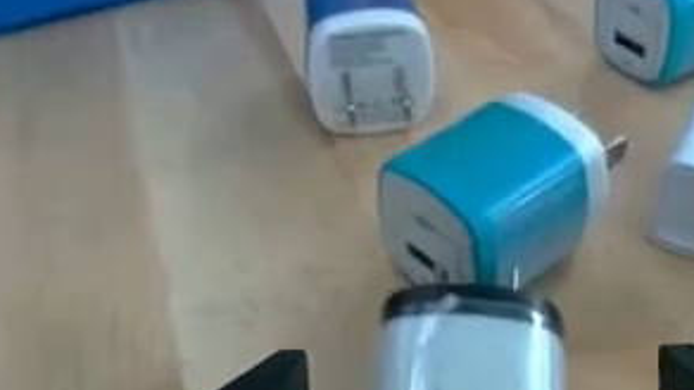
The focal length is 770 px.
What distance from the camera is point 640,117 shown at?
0.20m

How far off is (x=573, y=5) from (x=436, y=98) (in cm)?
6.9

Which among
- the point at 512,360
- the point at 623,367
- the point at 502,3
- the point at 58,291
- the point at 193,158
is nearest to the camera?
the point at 512,360

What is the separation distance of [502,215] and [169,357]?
0.07 meters

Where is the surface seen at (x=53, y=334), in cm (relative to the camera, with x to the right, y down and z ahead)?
(-5.7, 2.7, 15.5)

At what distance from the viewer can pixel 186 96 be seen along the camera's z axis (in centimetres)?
21.9

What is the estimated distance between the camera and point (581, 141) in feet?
0.46

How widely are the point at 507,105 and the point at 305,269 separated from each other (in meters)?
0.05

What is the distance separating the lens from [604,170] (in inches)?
5.65

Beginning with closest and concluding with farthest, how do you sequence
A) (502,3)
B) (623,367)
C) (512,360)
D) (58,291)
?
(512,360)
(623,367)
(58,291)
(502,3)

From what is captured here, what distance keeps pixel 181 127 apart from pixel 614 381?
0.13 meters

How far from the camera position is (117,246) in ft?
0.57

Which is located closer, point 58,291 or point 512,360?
point 512,360

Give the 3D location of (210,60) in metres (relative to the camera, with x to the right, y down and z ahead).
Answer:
(-0.039, -0.038, 0.233)

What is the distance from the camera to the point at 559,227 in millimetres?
140

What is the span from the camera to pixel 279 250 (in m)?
0.17

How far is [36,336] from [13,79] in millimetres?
104

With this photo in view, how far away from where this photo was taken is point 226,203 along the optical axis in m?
0.18

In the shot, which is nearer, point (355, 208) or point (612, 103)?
point (355, 208)

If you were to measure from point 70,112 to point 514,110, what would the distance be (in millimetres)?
125

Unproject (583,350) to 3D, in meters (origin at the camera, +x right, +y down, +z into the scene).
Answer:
(0.044, 0.029, 0.140)

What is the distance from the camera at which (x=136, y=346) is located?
0.15 metres
